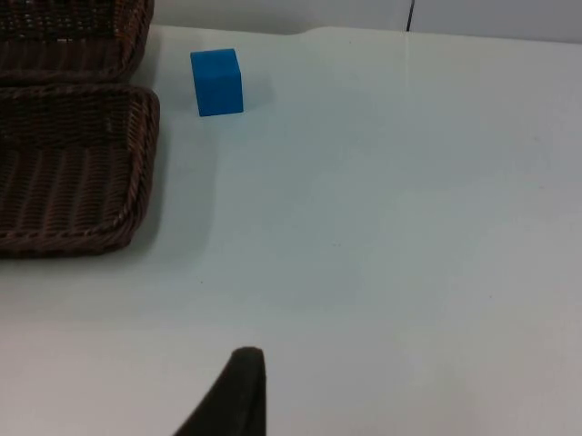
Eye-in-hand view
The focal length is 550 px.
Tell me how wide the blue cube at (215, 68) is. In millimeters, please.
Approximately 47 mm
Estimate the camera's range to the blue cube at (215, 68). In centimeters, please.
Approximately 58.3 cm
